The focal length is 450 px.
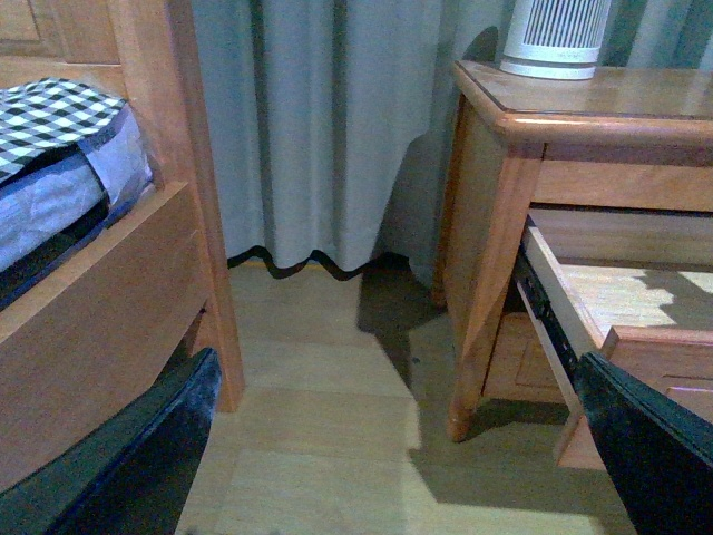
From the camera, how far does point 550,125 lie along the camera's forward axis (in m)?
0.405

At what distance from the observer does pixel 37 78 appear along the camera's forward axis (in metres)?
0.417

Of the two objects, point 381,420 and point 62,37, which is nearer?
point 62,37

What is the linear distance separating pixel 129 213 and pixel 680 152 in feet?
1.757

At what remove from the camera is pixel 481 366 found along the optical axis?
0.566 meters

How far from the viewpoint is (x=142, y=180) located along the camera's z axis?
45.0cm

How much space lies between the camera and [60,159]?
1.131 ft

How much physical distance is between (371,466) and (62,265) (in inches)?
18.77

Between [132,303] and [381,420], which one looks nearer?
[132,303]

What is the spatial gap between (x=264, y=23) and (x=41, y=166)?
552mm

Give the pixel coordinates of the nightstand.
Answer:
(603, 105)

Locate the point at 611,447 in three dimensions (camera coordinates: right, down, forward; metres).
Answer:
(0.051, 0.034, 0.087)

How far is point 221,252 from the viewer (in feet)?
1.924

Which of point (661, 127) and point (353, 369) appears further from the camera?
point (353, 369)

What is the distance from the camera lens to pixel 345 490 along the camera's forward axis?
601 mm

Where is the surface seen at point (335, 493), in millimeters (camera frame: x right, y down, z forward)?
(-27, 296, 598)

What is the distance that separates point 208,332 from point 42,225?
0.300 m

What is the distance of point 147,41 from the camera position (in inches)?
16.49
